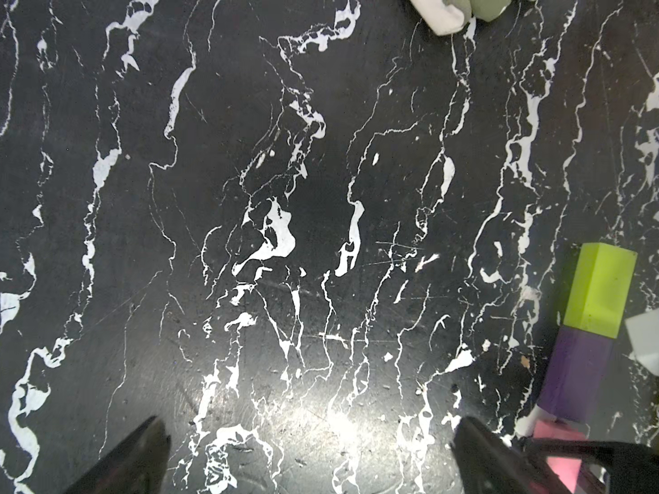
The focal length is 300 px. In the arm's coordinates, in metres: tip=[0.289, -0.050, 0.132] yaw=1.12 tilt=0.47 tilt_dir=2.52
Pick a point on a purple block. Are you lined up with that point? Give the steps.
Purple block: pixel (582, 349)
Going straight down, the gripper lands at: (302, 338)
Offset right in the picture ≈ 0.199 m
Offset up in the picture ≈ -0.008 m
Picture right, in the arm's axes = (cos(yaw), sin(yaw)) = (cos(1.12), sin(1.12)) = (0.436, 0.900)
Picture up, in the arm's axes = (-sin(yaw), cos(yaw)) = (-0.900, 0.436)
Move = offset right × picture right + offset up × picture up = 0.199 × (0.436, 0.900) + (-0.008) × (-0.900, 0.436) = (0.094, 0.176) m
Goal = tip + move = (0.289, -0.050) + (0.094, 0.176) = (0.383, 0.126) m
Distance to move = √(0.094² + 0.176²) = 0.200 m
Lined up (within 0.02 m)? 0.200 ≥ 0.02, so no
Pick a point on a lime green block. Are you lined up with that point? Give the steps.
Lime green block: pixel (606, 263)
Going straight down, the gripper lands at: (302, 338)
Offset right in the picture ≈ 0.216 m
Offset up in the picture ≈ 0.049 m
Picture right, in the arm's axes = (cos(yaw), sin(yaw)) = (cos(1.12), sin(1.12)) = (0.436, 0.900)
Picture up, in the arm's axes = (-sin(yaw), cos(yaw)) = (-0.900, 0.436)
Move = offset right × picture right + offset up × picture up = 0.216 × (0.436, 0.900) + 0.049 × (-0.900, 0.436) = (0.050, 0.216) m
Goal = tip + move = (0.289, -0.050) + (0.050, 0.216) = (0.339, 0.166) m
Distance to move = √(0.050² + 0.216²) = 0.222 m
Lined up (within 0.02 m)? 0.222 ≥ 0.02, so no
